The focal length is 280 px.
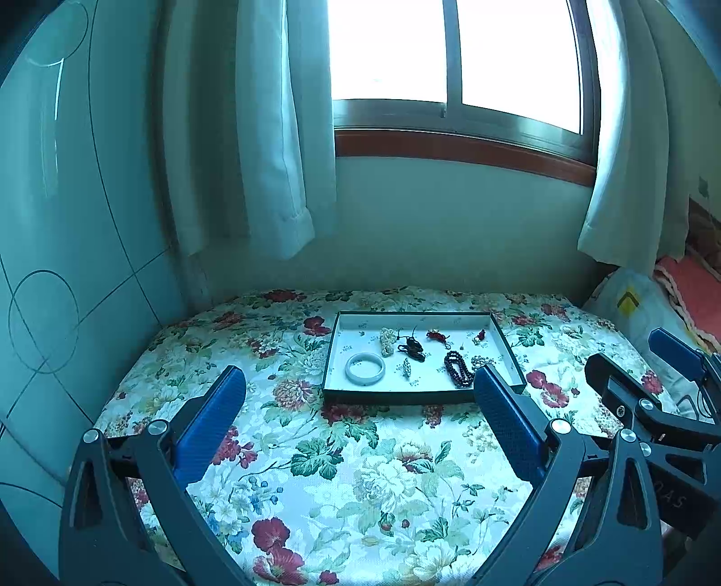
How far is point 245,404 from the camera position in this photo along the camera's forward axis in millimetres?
400

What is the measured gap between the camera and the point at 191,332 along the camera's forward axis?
561 mm

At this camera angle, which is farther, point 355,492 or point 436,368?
point 436,368

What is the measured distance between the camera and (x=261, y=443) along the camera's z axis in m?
0.340

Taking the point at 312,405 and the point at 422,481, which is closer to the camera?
the point at 422,481

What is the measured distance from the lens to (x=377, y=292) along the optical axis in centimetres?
72.8

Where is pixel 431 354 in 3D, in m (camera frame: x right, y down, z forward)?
(0.134, 0.119, 0.502)

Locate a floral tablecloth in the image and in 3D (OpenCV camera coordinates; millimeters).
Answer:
(361, 473), at (2, 236, 306)

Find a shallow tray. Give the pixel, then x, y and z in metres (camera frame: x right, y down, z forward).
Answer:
[504,342], at (0.276, 0.098, 0.473)

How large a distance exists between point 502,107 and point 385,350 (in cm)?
79.4

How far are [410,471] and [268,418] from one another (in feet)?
0.733

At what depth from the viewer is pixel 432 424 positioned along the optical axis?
1.212 feet

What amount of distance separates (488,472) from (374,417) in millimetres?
189

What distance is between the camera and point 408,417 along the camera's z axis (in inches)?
15.15

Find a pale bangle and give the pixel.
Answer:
(365, 368)

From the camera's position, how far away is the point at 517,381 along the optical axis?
0.405 meters

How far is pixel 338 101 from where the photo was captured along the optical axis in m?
0.679

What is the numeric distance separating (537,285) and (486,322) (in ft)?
1.282

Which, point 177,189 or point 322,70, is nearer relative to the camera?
point 322,70

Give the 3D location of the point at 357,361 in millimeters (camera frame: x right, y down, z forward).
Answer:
(-4, 127, 492)
